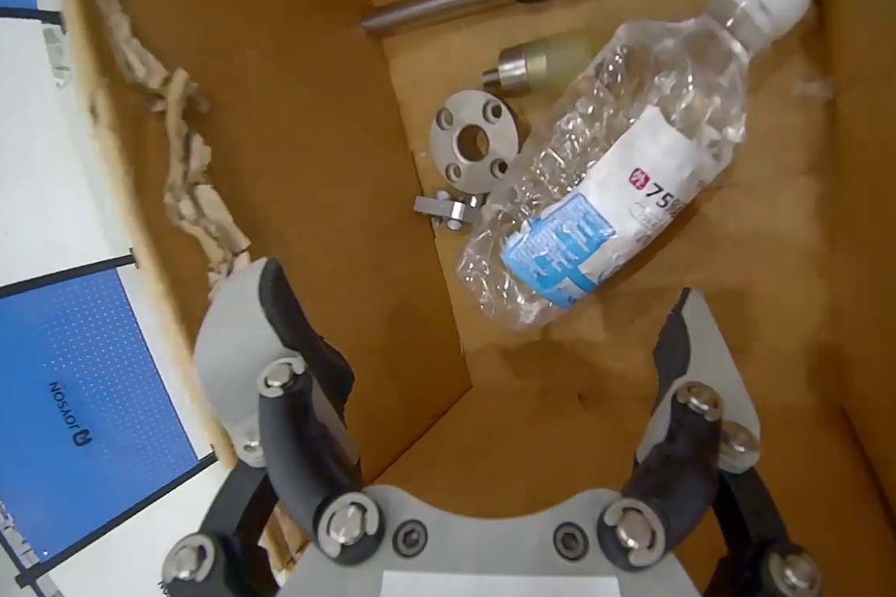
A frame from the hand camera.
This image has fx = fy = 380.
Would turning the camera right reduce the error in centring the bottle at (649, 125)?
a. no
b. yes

b. yes

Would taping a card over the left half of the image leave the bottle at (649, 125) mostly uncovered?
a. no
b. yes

b. yes

